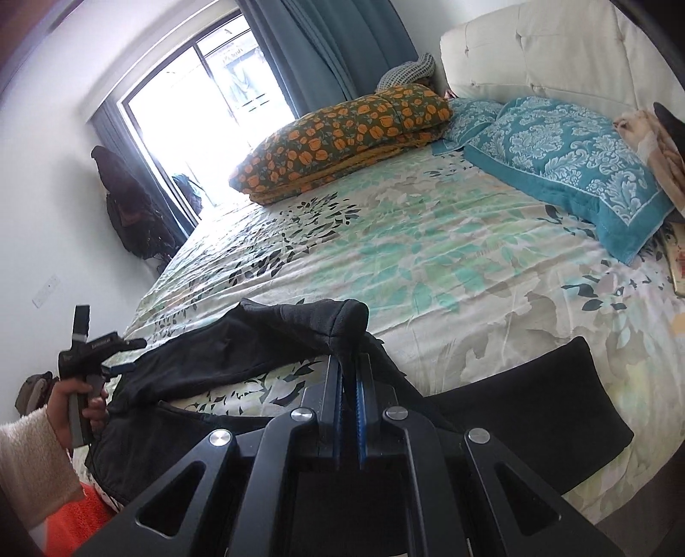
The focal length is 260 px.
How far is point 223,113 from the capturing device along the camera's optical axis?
220.3 centimetres

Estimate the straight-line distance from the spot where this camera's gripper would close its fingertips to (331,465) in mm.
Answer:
67

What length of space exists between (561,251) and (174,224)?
3069 millimetres

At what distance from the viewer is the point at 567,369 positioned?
0.180 m

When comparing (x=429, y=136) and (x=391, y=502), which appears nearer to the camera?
(x=391, y=502)

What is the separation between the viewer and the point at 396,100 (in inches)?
31.78

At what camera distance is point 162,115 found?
204.5 centimetres

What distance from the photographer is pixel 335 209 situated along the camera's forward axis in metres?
0.782

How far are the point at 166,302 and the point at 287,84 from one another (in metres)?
2.026

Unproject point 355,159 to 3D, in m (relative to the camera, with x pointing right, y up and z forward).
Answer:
(0.037, 0.545, 0.971)

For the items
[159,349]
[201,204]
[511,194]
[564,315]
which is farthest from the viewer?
[201,204]

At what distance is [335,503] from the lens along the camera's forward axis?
7.22 inches

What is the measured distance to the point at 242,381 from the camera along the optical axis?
361mm

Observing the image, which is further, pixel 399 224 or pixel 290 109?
pixel 290 109

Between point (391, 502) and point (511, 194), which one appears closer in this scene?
point (391, 502)

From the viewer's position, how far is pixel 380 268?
455 millimetres

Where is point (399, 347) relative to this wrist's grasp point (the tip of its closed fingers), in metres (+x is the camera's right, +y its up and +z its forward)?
(0.063, -0.027, 0.178)

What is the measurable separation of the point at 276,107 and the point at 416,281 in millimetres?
2599

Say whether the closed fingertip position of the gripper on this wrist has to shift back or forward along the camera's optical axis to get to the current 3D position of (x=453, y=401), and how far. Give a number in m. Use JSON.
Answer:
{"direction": "forward", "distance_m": 0.092}

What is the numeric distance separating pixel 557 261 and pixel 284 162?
0.962m

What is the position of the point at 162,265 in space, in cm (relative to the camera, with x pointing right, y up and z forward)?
(-203.2, 31.8, 238.9)

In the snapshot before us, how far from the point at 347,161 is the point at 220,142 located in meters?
2.467

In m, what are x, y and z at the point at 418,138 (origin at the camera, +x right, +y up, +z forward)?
(0.292, 0.634, 0.913)

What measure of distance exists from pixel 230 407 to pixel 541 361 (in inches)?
15.33

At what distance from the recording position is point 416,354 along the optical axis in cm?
28.9

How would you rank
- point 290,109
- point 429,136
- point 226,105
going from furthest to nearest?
point 226,105, point 290,109, point 429,136

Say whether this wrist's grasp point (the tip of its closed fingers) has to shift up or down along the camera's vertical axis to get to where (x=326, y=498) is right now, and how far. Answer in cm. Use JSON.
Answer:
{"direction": "down", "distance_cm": 15.2}
